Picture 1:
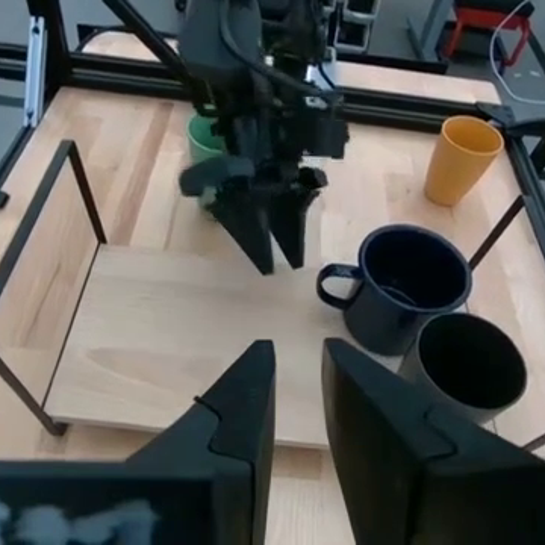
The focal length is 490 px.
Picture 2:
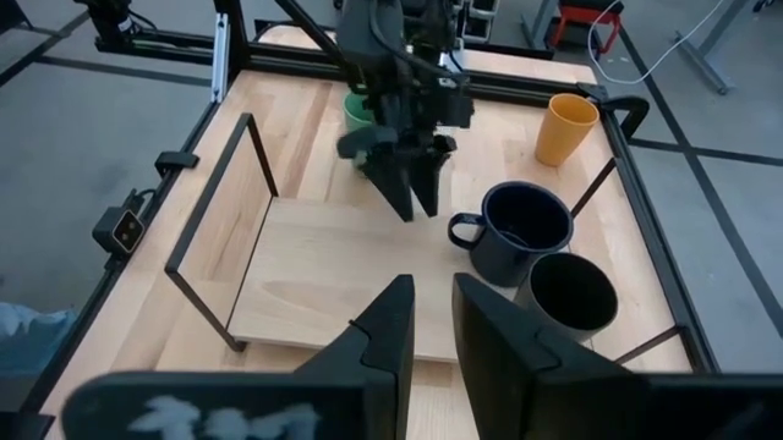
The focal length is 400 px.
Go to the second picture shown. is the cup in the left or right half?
Right.
